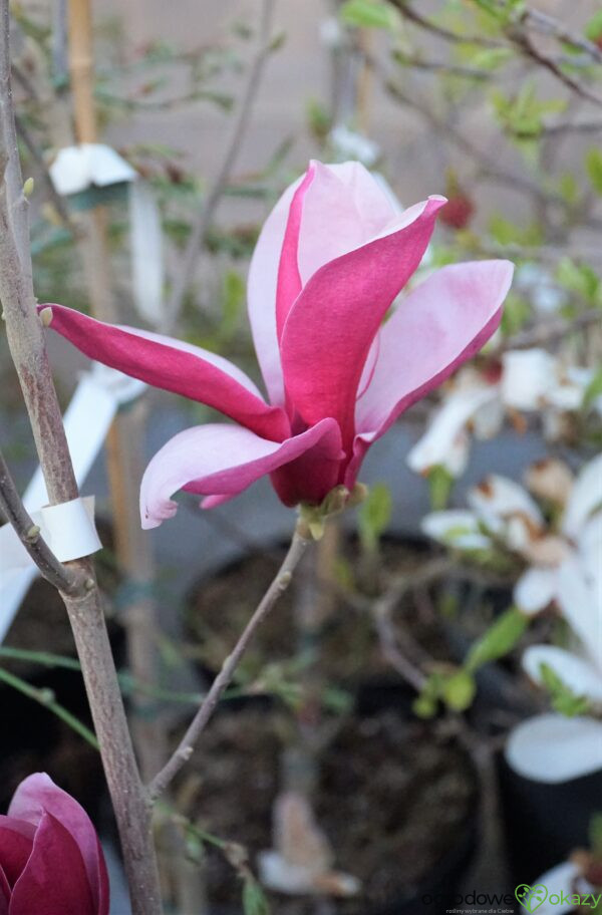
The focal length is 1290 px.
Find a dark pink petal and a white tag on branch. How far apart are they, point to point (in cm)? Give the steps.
Dark pink petal: at (349, 318), depth ≈ 29.1 cm
White tag on branch: at (141, 216), depth ≈ 47.2 cm
Gap across the image ≈ 8.9 cm
Depth gap = 47.2 - 29.1 = 18.1 cm
Straight-line distance = √(gap across the image² + depth gap²) = √(8.9² + 18.1²) = 20.2 cm
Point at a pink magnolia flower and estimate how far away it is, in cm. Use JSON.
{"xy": [310, 346], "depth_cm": 29.5}
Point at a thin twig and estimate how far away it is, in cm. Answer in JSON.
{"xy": [231, 666], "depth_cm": 31.4}
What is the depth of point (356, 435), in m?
0.31
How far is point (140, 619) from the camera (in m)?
0.58
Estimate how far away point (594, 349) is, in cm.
65.4
